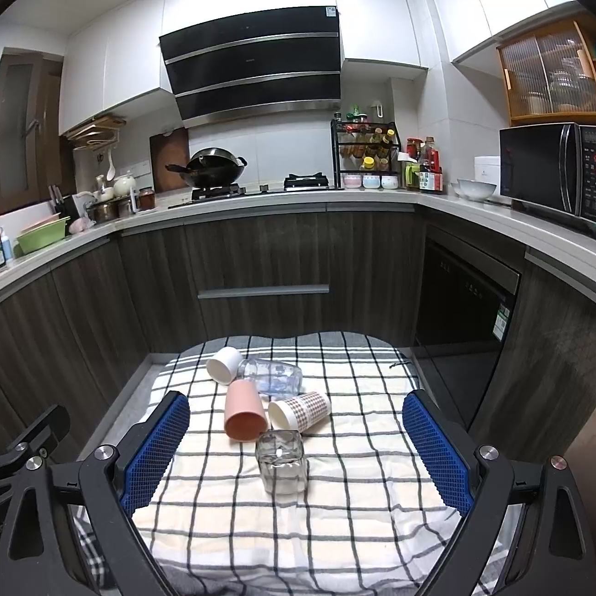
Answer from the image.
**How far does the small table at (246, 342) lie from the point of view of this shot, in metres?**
0.740

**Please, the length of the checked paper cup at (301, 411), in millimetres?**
107

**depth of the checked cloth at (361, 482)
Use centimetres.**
36.3

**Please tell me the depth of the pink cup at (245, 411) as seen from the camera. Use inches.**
16.7

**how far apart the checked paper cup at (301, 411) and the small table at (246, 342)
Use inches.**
13.5

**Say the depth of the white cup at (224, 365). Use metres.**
0.562

